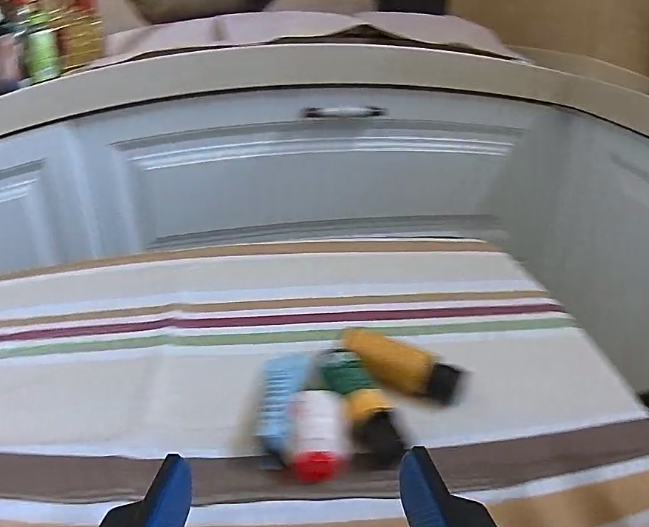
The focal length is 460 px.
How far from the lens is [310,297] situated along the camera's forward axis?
0.332 m

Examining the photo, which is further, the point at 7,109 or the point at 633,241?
the point at 633,241

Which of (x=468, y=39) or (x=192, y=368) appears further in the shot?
(x=468, y=39)

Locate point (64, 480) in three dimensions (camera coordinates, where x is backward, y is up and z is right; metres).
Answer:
(-0.176, -0.101, -0.128)

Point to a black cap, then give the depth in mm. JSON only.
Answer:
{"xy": [444, 383], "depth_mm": 226}

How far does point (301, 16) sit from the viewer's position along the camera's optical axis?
0.669 meters

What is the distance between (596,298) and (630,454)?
587mm

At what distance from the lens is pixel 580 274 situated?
0.731 meters

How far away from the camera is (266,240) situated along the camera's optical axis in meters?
0.727

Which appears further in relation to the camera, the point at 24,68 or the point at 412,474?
the point at 24,68

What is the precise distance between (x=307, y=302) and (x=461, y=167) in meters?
0.513

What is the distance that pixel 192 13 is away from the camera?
718 millimetres

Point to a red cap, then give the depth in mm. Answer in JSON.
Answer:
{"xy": [317, 465], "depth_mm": 178}

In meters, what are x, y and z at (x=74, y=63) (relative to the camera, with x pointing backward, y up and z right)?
(-0.776, 0.442, -0.497)

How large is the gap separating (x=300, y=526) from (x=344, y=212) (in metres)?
0.600

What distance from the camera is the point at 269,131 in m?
0.649

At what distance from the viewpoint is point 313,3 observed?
1054 mm

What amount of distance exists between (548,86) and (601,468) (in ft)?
2.230

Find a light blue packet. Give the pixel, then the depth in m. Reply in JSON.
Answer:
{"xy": [279, 405], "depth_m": 0.207}

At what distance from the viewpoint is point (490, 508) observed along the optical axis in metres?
0.171
